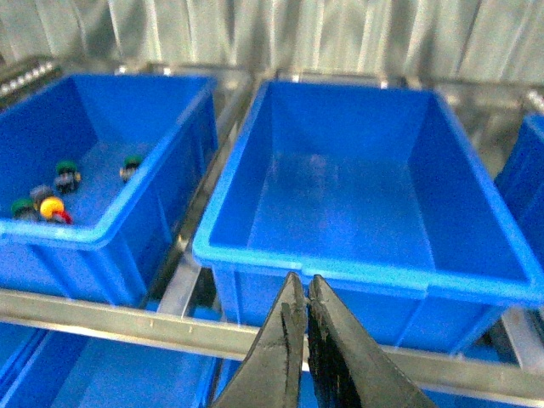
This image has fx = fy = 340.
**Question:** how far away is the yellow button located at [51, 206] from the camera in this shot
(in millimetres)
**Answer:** Maybe 632 mm.

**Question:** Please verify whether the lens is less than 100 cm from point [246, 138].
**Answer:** yes

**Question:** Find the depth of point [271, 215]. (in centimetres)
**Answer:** Roughly 67.4 cm.

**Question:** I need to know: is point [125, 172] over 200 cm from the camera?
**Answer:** no

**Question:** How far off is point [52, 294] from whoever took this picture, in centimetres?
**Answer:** Looks like 49.6 cm.

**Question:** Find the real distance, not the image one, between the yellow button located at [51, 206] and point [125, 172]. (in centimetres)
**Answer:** About 16.0 cm.

